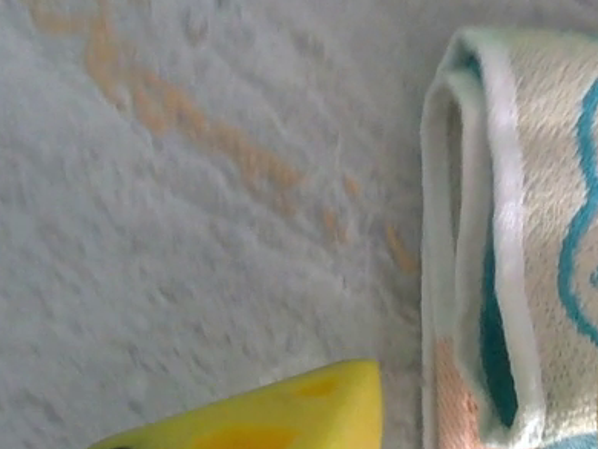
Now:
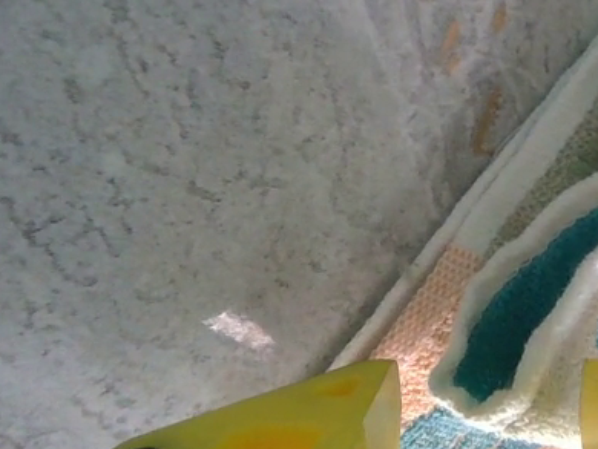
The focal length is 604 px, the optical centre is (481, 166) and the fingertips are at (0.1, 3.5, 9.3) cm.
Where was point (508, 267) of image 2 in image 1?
[467, 327]
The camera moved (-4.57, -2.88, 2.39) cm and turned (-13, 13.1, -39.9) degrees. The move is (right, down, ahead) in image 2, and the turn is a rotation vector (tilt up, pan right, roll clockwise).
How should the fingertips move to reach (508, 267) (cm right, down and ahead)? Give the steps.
Match in image 1: (467, 327)
Lens distortion: small
Without the rotation = (467, 327) rotated by (13, -13.1, 39.9) degrees = (281, 106)
Disparity in x = 281 − 508 = -227 px
Pixels from centre = 281 − 481 = -200 px
Depth = (focal length × move right − pixels from centre × move ahead) / disparity = (604 × (-4.57) − (-200) × 2.39) / (-227) = (-2760.28 − (-478)) / (-227) = -2282.28 / (-227) = 10.1 cm
Right of the camera = (x − centre x) × depth / focal length = (508 − 481) × 10.1 / 604 = 0.5 cm
Down from the camera = (y − centre y) × depth / focal length = (267 − 166) × 10.1 / 604 = 1.7 cm
Offset = (right, down, depth) − fingertips = (0.5, 1.7, 10.1) − (0.1, 3.5, 9.3) = (0.4, -1.8, 0.8) cm
Between the fingers? maybe
